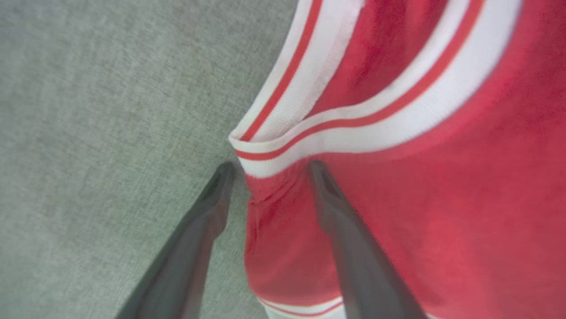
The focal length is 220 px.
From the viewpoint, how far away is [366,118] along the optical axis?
83 millimetres

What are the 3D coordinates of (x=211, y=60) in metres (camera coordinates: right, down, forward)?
(-0.025, -0.032, 0.076)

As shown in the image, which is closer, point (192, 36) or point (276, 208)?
point (192, 36)

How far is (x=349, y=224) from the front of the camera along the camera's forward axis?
69 millimetres

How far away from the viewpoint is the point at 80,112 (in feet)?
0.263

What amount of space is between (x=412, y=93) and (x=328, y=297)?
10.0 cm

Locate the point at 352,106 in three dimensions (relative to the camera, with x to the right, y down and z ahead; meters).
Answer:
(0.026, -0.018, 0.083)

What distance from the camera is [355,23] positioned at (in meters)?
0.073

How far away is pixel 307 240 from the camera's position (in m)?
0.095

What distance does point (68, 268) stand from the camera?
0.102 metres

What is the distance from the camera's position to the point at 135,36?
0.073 m

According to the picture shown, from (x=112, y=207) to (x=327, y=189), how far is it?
3.64 inches

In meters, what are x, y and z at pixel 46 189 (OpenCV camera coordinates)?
(-0.105, 0.017, 0.090)

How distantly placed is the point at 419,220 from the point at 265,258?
0.074 metres

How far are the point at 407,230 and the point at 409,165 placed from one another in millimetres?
33

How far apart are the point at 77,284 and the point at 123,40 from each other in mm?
124

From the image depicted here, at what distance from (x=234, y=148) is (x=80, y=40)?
6.7 cm

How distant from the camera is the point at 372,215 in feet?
0.331

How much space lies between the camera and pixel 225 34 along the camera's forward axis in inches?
2.89
